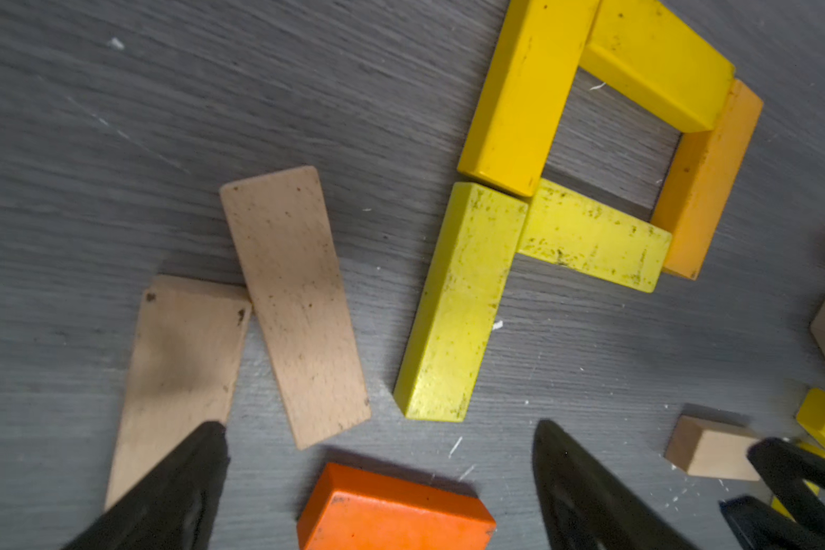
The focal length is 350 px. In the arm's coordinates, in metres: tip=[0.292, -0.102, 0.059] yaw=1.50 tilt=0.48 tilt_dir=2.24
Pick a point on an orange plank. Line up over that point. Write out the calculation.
Orange plank: at (373, 520)
Where the gripper would land: (337, 384)
Error right in the image ≈ 0.013 m
Error up in the image ≈ -0.057 m
Image right, in the arm's axes = (cos(yaw), sin(yaw)) = (cos(1.50), sin(1.50)) = (0.071, 0.997)
Image up, in the arm's axes = (-sin(yaw), cos(yaw)) = (-0.997, 0.071)
Move = error right * image right + error up * image up = 0.013 * (0.071, 0.997) + (-0.057) * (-0.997, 0.071) = (0.058, 0.009) m
Target = tip + move = (0.292, -0.102) + (0.058, 0.009) = (0.350, -0.093) m
Distance to move = sqrt(0.058^2 + 0.009^2) = 0.059 m
Already lined up (within 0.02 m)? 0.059 >= 0.02, so no
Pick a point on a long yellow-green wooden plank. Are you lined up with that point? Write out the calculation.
Long yellow-green wooden plank: at (482, 225)
Where the gripper would land: (337, 384)
Error right in the image ≈ 0.057 m
Error up in the image ≈ 0.050 m
Image right, in the arm's axes = (cos(yaw), sin(yaw)) = (cos(1.50), sin(1.50)) = (0.071, 0.997)
Image up, in the arm's axes = (-sin(yaw), cos(yaw)) = (-0.997, 0.071)
Move = error right * image right + error up * image up = 0.057 * (0.071, 0.997) + 0.050 * (-0.997, 0.071) = (-0.046, 0.060) m
Target = tip + move = (0.292, -0.102) + (-0.046, 0.060) = (0.246, -0.042) m
Distance to move = sqrt((-0.046)^2 + 0.060^2) = 0.076 m
Lined up (within 0.02 m)? 0.076 >= 0.02, so no
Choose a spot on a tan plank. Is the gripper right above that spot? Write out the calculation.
Tan plank: at (274, 205)
Where the gripper would land: (337, 384)
Error right in the image ≈ -0.019 m
Error up in the image ≈ 0.059 m
Image right, in the arm's axes = (cos(yaw), sin(yaw)) = (cos(1.50), sin(1.50)) = (0.071, 0.997)
Image up, in the arm's axes = (-sin(yaw), cos(yaw)) = (-0.997, 0.071)
Move = error right * image right + error up * image up = -0.019 * (0.071, 0.997) + 0.059 * (-0.997, 0.071) = (-0.060, -0.015) m
Target = tip + move = (0.292, -0.102) + (-0.060, -0.015) = (0.232, -0.117) m
Distance to move = sqrt((-0.060)^2 + (-0.015)^2) = 0.062 m
Lined up (within 0.02 m)? 0.062 >= 0.02, so no
